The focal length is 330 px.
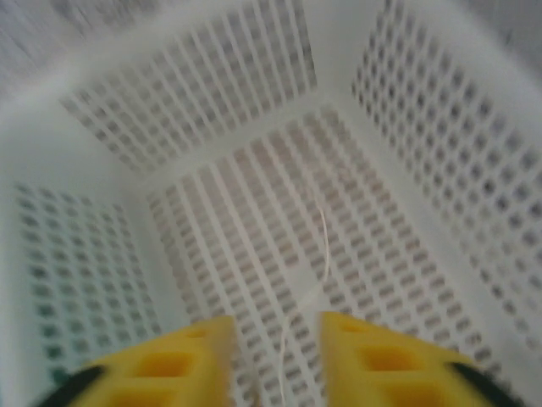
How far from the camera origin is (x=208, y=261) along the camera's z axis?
24.5 cm

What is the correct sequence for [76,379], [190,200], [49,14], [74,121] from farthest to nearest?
[190,200] > [74,121] > [49,14] > [76,379]

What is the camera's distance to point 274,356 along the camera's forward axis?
0.718 ft

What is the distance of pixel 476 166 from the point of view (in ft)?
0.575

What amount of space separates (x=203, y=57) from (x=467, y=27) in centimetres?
14.9

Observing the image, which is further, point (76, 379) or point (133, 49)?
point (133, 49)

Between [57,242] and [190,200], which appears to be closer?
[57,242]

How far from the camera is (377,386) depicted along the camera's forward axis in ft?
0.188

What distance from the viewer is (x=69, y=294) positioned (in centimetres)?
17.5

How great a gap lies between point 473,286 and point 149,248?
22.7 centimetres

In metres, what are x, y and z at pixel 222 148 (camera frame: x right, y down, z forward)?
(-0.040, -0.044, 0.267)

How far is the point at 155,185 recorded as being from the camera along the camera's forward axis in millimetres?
268

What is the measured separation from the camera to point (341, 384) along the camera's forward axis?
2.47 inches

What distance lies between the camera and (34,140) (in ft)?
0.632

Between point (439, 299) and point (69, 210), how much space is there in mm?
241

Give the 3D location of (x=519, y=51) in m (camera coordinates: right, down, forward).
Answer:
(0.132, -0.081, 0.175)

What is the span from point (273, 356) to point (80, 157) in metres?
0.184
